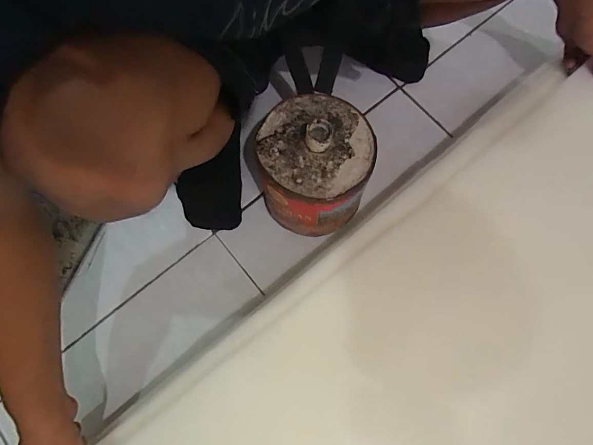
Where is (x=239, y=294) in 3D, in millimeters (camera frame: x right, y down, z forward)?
(-86, 108, 552)

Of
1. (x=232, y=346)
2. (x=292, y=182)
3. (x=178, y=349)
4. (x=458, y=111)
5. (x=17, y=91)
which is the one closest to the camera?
(x=17, y=91)

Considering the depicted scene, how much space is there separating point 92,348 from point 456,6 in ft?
2.083

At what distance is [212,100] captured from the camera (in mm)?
286

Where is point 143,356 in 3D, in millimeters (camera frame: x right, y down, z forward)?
(-219, 192, 527)

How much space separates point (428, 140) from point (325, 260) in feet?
0.910

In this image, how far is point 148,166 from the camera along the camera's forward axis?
0.227m

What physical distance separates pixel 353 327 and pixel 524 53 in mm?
567

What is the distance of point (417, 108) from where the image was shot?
24.42 inches

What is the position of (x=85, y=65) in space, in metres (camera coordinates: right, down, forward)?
(-0.110, -0.082, 0.191)

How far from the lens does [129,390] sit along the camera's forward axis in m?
0.515

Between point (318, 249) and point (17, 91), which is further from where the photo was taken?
point (318, 249)

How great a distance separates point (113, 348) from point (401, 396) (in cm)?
40.3

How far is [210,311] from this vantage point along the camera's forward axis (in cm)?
54.5

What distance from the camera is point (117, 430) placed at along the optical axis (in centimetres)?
44.9

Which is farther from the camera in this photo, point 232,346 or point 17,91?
point 232,346

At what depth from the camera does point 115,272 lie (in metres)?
0.561

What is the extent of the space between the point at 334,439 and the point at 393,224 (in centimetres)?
27.6

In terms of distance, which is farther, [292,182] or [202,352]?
[202,352]

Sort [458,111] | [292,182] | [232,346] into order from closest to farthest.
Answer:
[292,182], [232,346], [458,111]

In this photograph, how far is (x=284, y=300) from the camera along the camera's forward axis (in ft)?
1.636

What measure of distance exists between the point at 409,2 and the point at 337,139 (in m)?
0.156

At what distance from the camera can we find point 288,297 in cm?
50.0
